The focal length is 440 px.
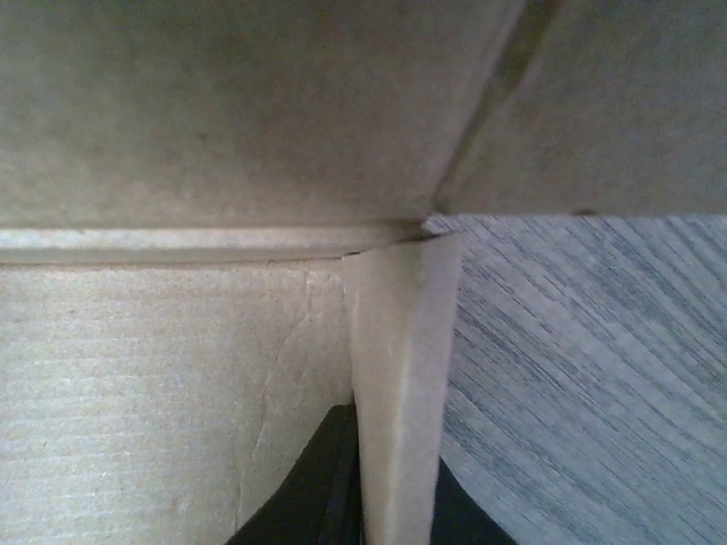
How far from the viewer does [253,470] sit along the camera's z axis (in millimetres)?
96

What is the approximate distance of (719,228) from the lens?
119 millimetres

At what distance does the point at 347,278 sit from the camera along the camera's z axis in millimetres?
96

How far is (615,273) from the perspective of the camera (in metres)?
0.114

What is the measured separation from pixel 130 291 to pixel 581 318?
107 millimetres

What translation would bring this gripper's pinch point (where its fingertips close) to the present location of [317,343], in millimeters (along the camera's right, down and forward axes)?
(-11, -19, 2)

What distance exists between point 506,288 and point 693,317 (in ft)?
0.180

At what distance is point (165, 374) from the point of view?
0.307 feet

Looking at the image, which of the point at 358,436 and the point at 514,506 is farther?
the point at 514,506

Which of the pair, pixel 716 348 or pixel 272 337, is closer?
pixel 272 337

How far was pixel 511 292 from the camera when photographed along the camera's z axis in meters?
0.109

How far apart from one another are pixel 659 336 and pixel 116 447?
13.4 cm

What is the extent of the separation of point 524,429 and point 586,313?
33 mm

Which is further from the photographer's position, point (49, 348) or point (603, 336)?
point (603, 336)

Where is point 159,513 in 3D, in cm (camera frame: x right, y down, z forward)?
(-4.3, 5.2, 9.4)

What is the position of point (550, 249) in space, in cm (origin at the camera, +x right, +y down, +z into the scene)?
(4.7, -0.6, 11.1)

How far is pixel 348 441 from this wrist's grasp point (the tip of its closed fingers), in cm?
2.0

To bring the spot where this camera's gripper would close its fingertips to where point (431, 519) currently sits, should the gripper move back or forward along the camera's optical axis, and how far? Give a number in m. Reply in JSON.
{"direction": "back", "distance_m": 0.041}

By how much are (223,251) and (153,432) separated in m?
0.041

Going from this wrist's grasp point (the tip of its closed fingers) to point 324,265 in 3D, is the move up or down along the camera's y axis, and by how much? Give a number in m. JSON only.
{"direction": "up", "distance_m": 0.036}

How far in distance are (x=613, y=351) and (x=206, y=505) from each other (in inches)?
4.12

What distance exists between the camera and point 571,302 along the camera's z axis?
11.1 centimetres

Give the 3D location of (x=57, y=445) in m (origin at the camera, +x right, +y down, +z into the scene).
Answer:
(-0.063, 0.036, 0.091)

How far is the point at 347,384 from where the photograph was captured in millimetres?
99

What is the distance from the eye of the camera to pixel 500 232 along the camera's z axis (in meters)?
0.109
